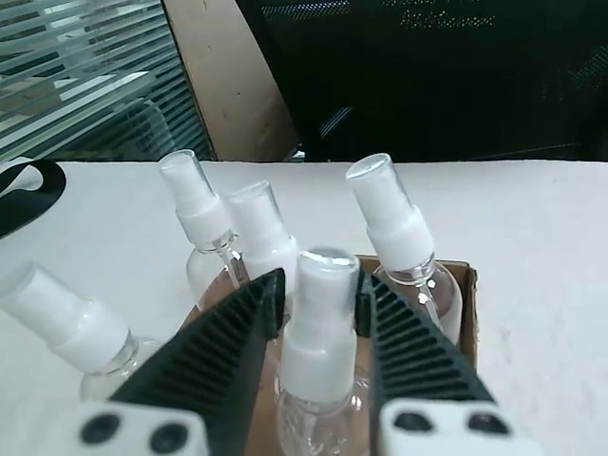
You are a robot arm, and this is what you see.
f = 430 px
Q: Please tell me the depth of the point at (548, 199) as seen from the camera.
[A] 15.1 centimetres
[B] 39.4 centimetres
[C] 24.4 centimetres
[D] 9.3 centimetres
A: [B] 39.4 centimetres
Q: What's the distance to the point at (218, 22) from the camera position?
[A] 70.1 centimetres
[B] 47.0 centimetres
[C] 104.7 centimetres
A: [C] 104.7 centimetres
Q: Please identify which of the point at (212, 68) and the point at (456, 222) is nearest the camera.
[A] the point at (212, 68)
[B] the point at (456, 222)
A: [B] the point at (456, 222)
